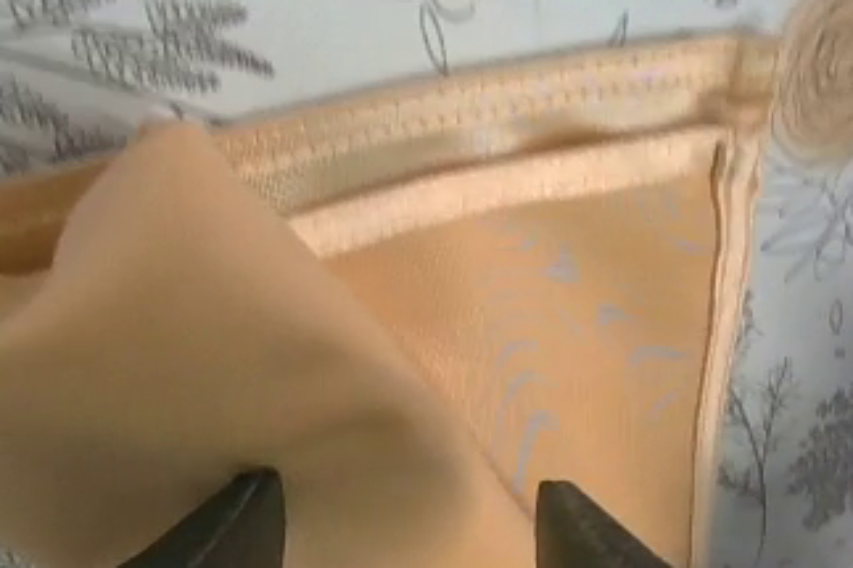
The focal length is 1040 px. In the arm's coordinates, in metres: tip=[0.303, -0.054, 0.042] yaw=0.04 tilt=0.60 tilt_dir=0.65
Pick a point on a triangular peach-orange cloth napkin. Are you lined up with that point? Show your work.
Triangular peach-orange cloth napkin: at (437, 299)
Spot straight below the gripper: (376, 471)
Offset right in the picture ≈ 0.019 m
Offset up in the picture ≈ 0.017 m
Picture right, in the arm's axes = (cos(yaw), sin(yaw)) = (cos(0.04), sin(0.04)) = (0.999, 0.040)
Picture up, in the arm's axes = (-sin(yaw), cos(yaw)) = (-0.040, 0.999)
Move = offset right * picture right + offset up * picture up = 0.019 * (0.999, 0.040) + 0.017 * (-0.040, 0.999) = (0.018, 0.018) m
New position = tip + move = (0.303, -0.054) + (0.018, 0.018) = (0.321, -0.036) m
Length of the move = sqrt(0.018^2 + 0.018^2) = 0.025 m
Lined up (within 0.02 m)? 0.025 >= 0.02, so no
